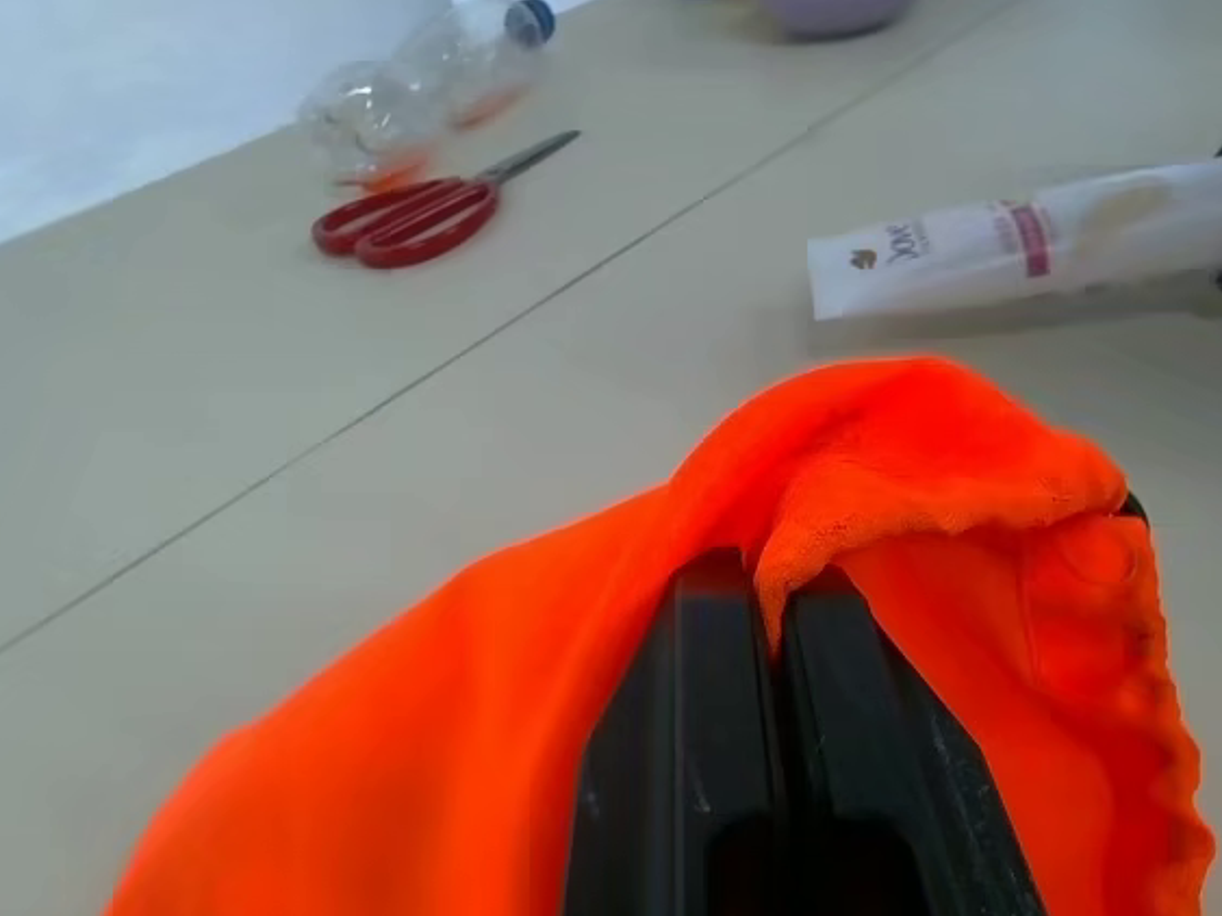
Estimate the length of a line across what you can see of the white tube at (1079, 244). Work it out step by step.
Actual span ≈ 3.3 cm
Opposite edges: (1070, 184), (1087, 287)
Span in pixels = √((1087 − 1070)² + (287 − 184)²) = 104 px
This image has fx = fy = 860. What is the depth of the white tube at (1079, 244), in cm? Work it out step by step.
Depth = focal length × actual span ÷ span in pixels = 860 × 3.3 ÷ 104 = 27.3 cm
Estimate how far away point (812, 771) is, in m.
0.064
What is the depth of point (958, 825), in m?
0.061
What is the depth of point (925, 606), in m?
0.105
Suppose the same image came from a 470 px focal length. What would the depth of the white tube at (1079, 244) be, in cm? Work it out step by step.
Depth = focal length × actual span ÷ span in pixels = 470 × 3.3 ÷ 104 = 14.9 cm
